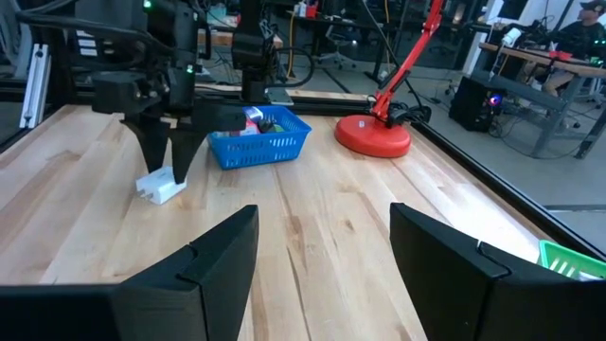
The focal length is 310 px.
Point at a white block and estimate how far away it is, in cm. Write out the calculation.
Location: (158, 188)
Edge pixels: (154, 171), (168, 199)
Size in the image = sqrt((168 - 154)**2 + (199 - 171)**2) = 31 px
True size ~ 3.9 cm
Depth = focal length * true size / size in the image = 310 * 3.9 / 31 = 39.0 cm
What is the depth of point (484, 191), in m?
0.499
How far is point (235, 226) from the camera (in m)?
0.086
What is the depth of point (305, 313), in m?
0.272
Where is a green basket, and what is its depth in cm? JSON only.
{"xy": [561, 260], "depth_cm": 30.0}
